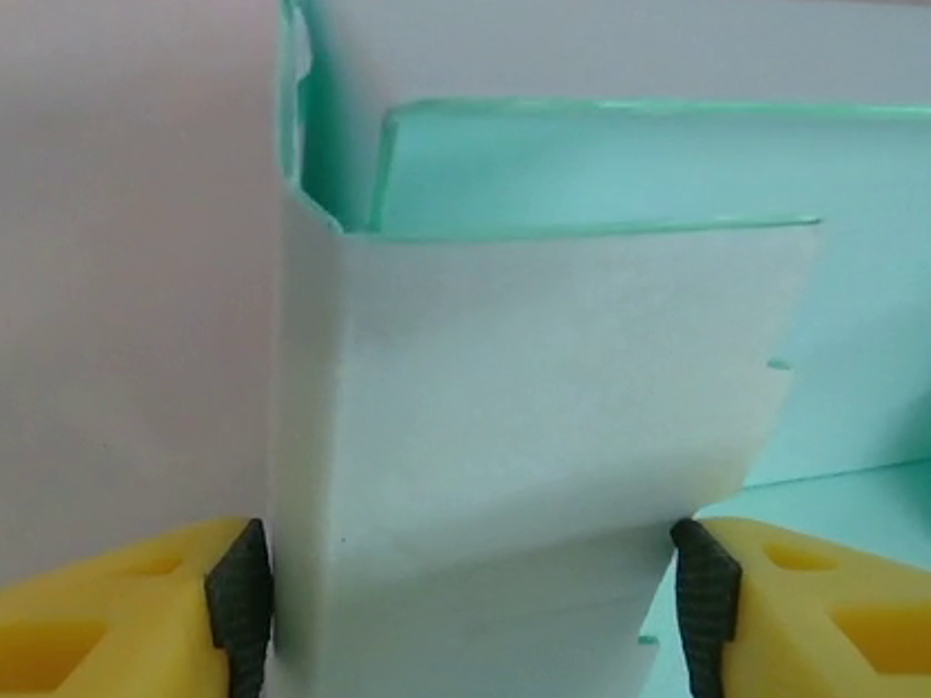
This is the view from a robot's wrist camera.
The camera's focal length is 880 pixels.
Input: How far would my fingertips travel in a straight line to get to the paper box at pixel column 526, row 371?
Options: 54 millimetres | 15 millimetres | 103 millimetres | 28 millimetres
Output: 28 millimetres
